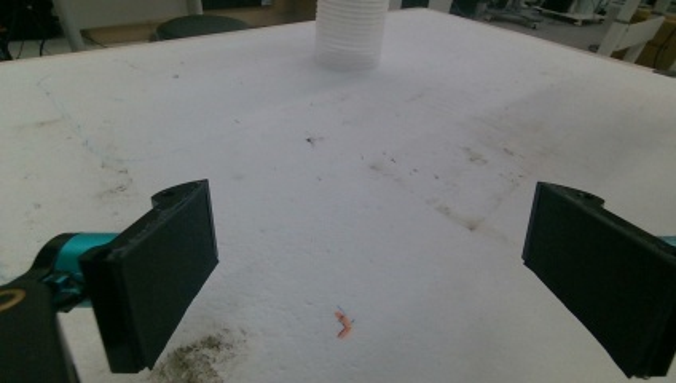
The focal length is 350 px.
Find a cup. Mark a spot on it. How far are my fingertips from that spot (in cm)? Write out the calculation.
Where the fingertips would meet: at (367, 214), depth ≈ 11.4 cm
Cup: at (351, 19), depth ≈ 32.6 cm
Forward = object depth − fingertip depth = 32.6 − 11.4 = 21.2 cm
Right of the fingertips ≈ 0.3 cm
Down from the fingertips ≈ -16.9 cm
Distance = √(forward² + right² + down²) = √(21.2² + 0.3² + (-16.9)²) = 27.1 cm
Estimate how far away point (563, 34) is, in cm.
345.4
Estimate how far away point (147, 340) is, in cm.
6.5
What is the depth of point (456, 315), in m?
0.14
